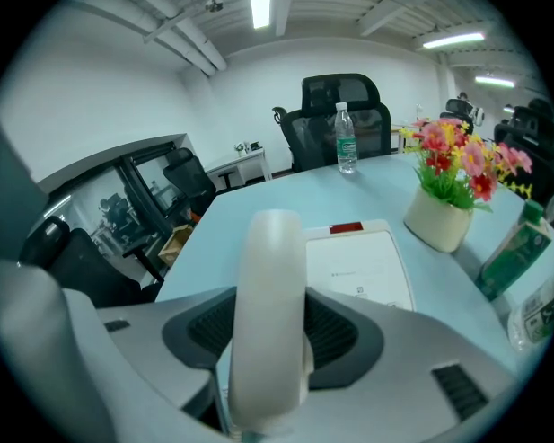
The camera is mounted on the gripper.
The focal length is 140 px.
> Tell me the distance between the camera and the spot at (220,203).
0.51 m
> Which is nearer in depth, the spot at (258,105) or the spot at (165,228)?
the spot at (165,228)
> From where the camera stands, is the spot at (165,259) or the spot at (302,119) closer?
the spot at (302,119)
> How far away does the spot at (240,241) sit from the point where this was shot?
0.31 m
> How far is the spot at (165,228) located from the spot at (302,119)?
1.77 m
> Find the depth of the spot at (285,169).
2.83 m
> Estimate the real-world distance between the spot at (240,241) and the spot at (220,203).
0.27 m
